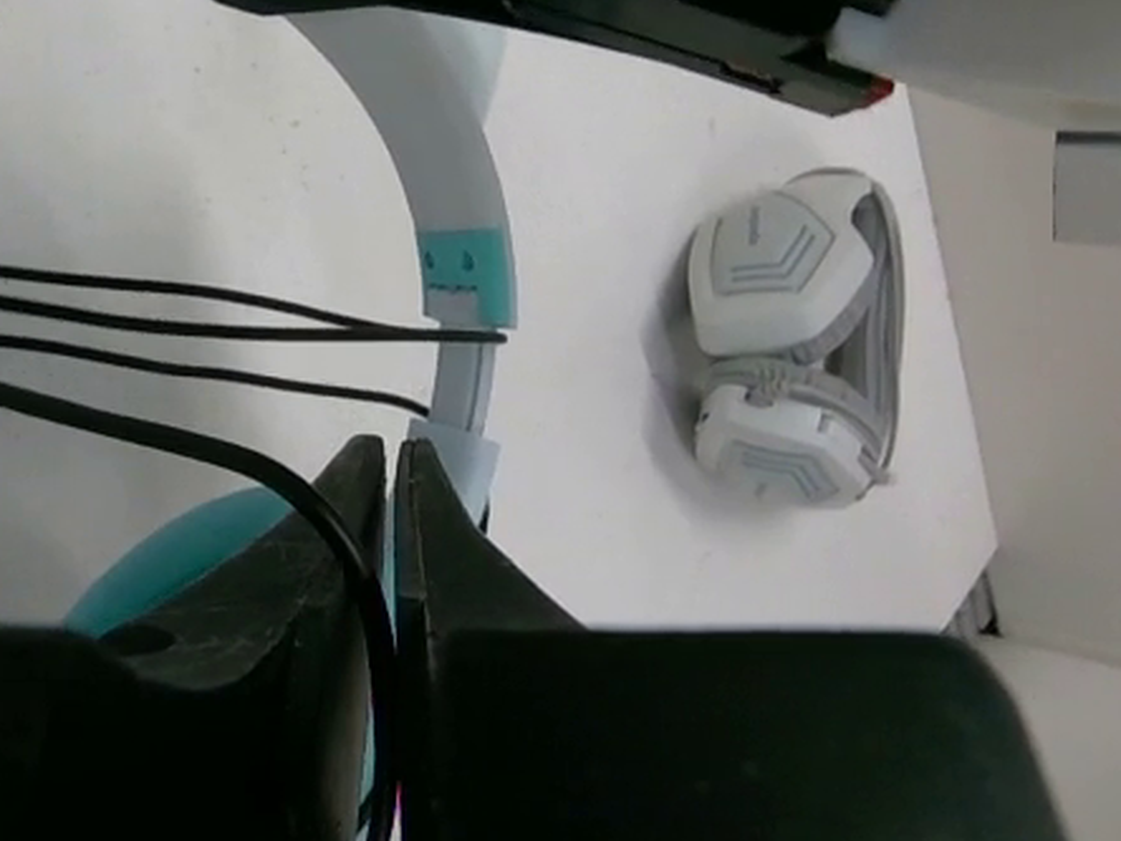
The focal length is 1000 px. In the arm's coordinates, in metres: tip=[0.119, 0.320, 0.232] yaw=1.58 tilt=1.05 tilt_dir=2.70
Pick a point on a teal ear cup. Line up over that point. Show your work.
Teal ear cup: at (170, 564)
Where the gripper would land: (2, 400)
Offset right in the image: about -0.002 m
Offset up in the image: about -0.029 m
Image right, in the arm's axes = (cos(yaw), sin(yaw)) = (cos(1.58), sin(1.58)) = (-0.009, 1.000)
Image up, in the arm's axes = (-sin(yaw), cos(yaw)) = (-1.000, -0.009)
Move = offset right * image right + offset up * image up = -0.002 * (-0.009, 1.000) + (-0.029) * (-1.000, -0.009) = (0.029, -0.002) m
Target = tip + move = (0.119, 0.320) + (0.029, -0.002) = (0.148, 0.318) m
Length of the move = sqrt(0.029^2 + (-0.002)^2) = 0.029 m
Lined up already (within 0.02 m)? 0.029 >= 0.02, so no
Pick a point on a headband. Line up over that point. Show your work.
Headband: at (453, 175)
Where the gripper would land: (2, 400)
Offset right in the image: about 0.049 m
Offset up in the image: about 0.055 m
Image right, in the arm's axes = (cos(yaw), sin(yaw)) = (cos(1.58), sin(1.58)) = (-0.009, 1.000)
Image up, in the arm's axes = (-sin(yaw), cos(yaw)) = (-1.000, -0.009)
Move = offset right * image right + offset up * image up = 0.049 * (-0.009, 1.000) + 0.055 * (-1.000, -0.009) = (-0.055, 0.049) m
Target = tip + move = (0.119, 0.320) + (-0.055, 0.049) = (0.064, 0.369) m
Length of the move = sqrt((-0.055)^2 + 0.049^2) = 0.074 m
Lined up already (within 0.02 m)? 0.074 >= 0.02, so no
